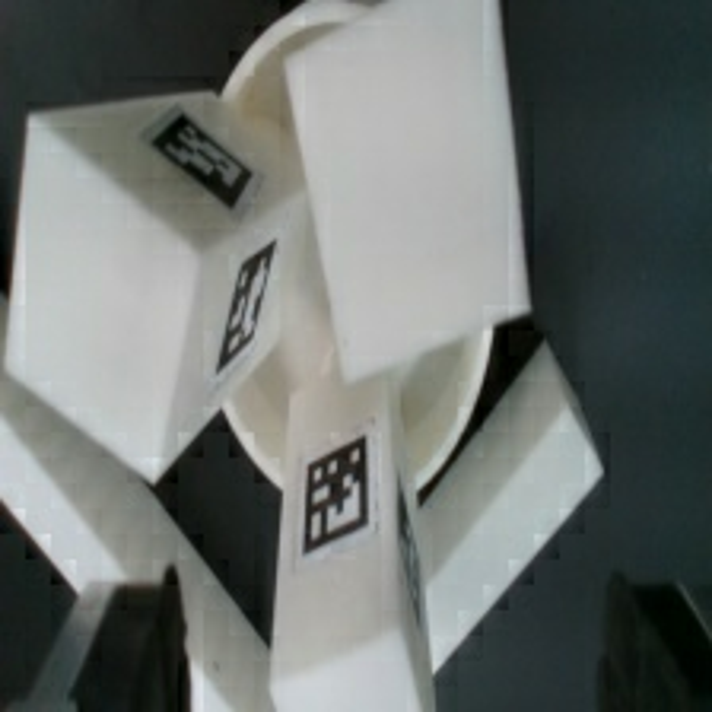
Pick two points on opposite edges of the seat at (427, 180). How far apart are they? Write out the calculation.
Physical span ≈ 3.4 cm
Edges: (311, 201), (511, 166)
Span in pixels = sqrt((511 - 311)^2 + (201 - 166)^2) = 203 px
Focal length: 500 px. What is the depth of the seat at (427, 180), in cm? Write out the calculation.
Distance from the camera = focal length * physical span / span in pixels = 500 * 3.4 / 203 = 8.4 cm
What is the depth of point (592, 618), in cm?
22.8
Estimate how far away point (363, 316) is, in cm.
9.3
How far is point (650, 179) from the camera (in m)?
0.18
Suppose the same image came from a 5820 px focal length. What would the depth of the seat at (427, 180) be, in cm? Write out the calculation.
Distance from the camera = focal length * physical span / span in pixels = 5820 * 3.4 / 203 = 97.5 cm
